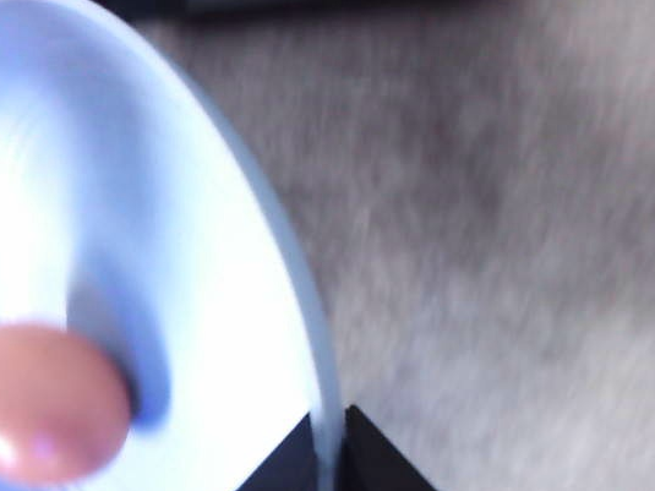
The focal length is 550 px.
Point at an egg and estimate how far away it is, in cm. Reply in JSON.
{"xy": [37, 402], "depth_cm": 15.9}
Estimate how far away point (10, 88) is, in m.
0.158
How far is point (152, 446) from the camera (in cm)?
17.6
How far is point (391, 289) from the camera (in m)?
0.191
